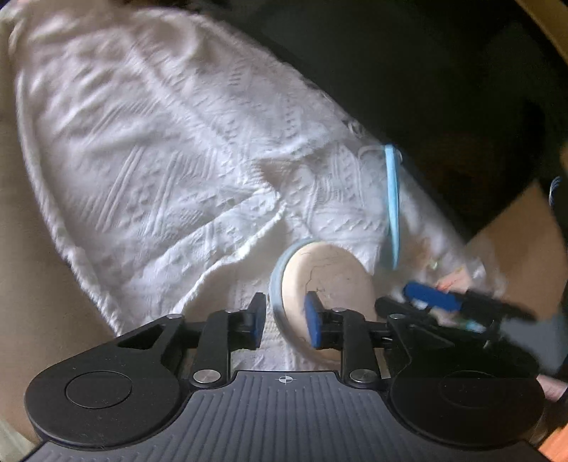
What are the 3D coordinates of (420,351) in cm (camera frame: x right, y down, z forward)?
(4.2, 3.5, 6.8)

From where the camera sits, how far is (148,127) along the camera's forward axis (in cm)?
22.2

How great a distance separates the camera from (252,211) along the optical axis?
0.786 feet

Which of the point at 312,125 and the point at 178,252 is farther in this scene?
the point at 312,125

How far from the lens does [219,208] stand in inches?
8.68

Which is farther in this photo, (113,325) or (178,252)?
(178,252)

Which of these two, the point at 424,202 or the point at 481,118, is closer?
the point at 481,118

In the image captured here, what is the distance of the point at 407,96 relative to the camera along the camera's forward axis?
13.39 inches

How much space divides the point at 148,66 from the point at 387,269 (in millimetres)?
411

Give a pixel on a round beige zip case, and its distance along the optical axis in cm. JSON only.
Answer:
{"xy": [326, 284], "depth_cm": 17.7}

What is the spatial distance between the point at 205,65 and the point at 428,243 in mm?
463

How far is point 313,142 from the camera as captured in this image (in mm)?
310

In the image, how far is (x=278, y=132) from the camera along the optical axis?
294mm

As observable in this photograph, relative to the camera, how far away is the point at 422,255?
1.351 ft

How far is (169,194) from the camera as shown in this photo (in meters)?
0.197

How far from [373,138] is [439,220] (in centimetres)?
20.1

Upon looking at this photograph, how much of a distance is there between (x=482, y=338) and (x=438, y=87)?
361 mm

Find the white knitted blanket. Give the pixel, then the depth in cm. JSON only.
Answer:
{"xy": [160, 160], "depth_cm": 21.0}

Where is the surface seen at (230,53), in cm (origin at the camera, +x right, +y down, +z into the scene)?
(-8.2, -27.4, 32.5)
